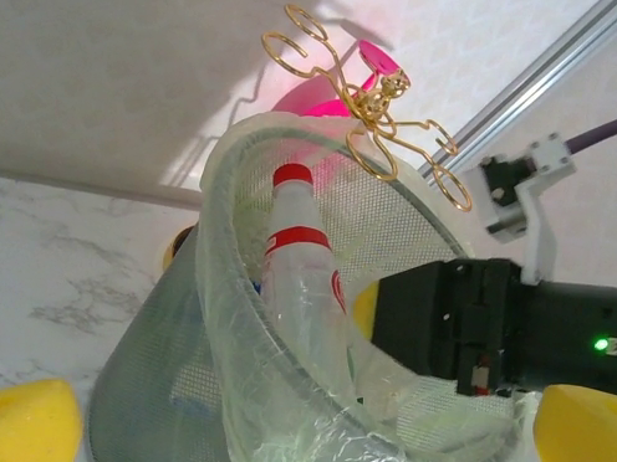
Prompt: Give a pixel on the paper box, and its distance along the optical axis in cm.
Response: This photo doesn't show any paper box.

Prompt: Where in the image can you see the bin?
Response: (154, 383)

